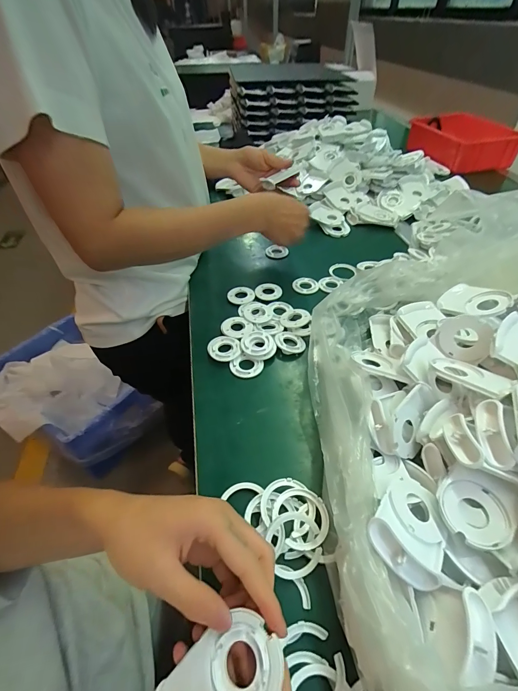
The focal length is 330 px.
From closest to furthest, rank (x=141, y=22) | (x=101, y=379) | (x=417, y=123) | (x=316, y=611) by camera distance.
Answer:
(x=316, y=611) < (x=141, y=22) < (x=417, y=123) < (x=101, y=379)

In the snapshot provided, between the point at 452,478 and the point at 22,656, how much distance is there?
42.0 centimetres

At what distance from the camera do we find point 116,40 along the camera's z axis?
1.083 feet

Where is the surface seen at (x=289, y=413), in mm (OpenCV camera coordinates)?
(37, 81, 395)

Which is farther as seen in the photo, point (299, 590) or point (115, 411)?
point (115, 411)

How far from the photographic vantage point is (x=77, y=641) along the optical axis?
334mm

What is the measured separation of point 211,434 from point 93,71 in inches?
15.15

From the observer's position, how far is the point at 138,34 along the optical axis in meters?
0.40

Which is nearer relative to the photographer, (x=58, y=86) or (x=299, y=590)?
(x=299, y=590)

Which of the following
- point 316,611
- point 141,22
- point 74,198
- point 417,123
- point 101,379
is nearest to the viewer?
point 316,611

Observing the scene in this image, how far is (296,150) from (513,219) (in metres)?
0.58

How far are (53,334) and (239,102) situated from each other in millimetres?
1140

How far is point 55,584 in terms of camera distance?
1.188 ft

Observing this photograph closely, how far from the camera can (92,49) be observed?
321 mm

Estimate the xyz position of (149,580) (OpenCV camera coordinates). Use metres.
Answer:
(-0.071, 0.152, 0.213)

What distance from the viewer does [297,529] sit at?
29.9cm

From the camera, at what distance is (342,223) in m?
0.72

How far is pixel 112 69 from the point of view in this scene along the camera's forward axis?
34.3 centimetres

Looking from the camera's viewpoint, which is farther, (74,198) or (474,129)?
(474,129)

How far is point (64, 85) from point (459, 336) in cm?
50.2

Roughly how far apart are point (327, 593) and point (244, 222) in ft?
1.44

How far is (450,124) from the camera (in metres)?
1.10

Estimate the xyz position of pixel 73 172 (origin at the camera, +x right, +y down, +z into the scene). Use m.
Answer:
(-0.190, -0.178, 0.339)
